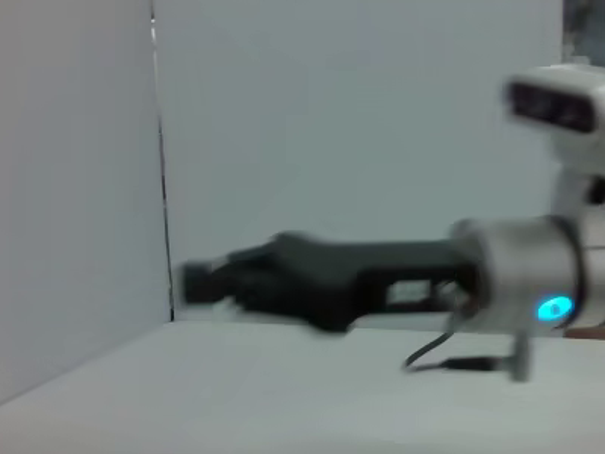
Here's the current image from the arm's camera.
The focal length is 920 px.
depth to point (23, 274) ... 28.8 in.
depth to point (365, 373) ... 30.4 in.
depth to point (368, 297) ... 17.4 in.
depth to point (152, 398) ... 28.5 in.
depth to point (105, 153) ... 33.1 in.
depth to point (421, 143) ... 34.2 in.
